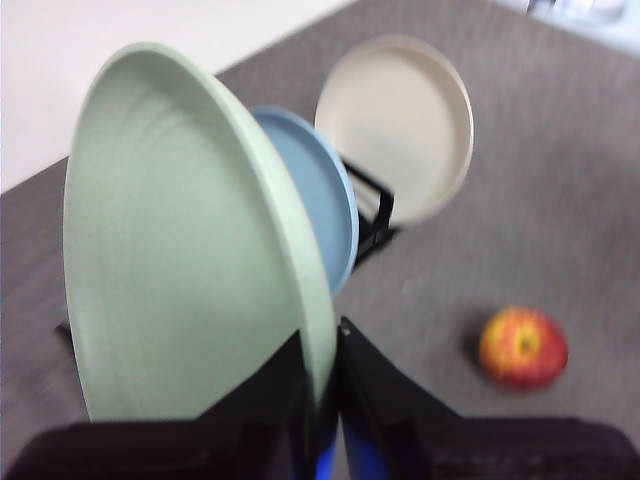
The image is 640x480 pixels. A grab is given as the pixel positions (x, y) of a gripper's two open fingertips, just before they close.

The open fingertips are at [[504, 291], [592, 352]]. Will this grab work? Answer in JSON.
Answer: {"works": false, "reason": "slips"}

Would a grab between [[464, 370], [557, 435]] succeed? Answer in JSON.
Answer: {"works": false, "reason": "misses"}

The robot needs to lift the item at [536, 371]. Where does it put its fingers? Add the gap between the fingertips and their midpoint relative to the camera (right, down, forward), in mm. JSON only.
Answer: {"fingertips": [[476, 323], [565, 390]], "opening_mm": 90, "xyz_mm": [173, 103, 411]}

